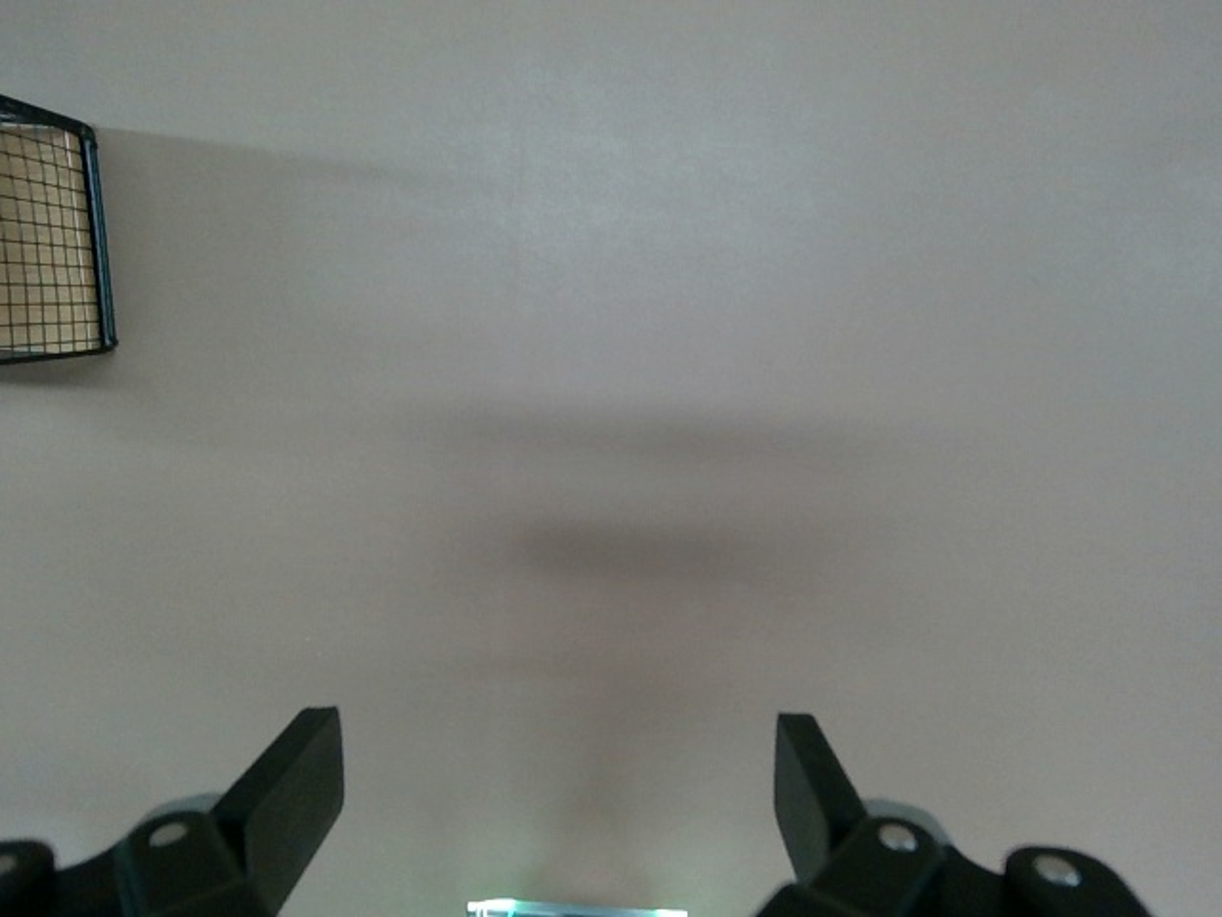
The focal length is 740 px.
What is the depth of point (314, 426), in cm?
56.2
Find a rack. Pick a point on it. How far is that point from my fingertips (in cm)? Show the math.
Where the fingertips would meet: pixel (567, 730), depth ≈ 16.4 cm
Rack: pixel (50, 230), depth ≈ 50.7 cm
Forward = object depth - fingertip depth = 50.7 - 16.4 = 34.3 cm
Right of the fingertips ≈ -38.1 cm
Down from the fingertips ≈ -22.0 cm
Straight-line distance = √(forward² + right² + down²) = √(34.3² + (-38.1)² + (-22.0)²) = 55.8 cm
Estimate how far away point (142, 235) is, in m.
0.533
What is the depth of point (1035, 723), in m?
0.606
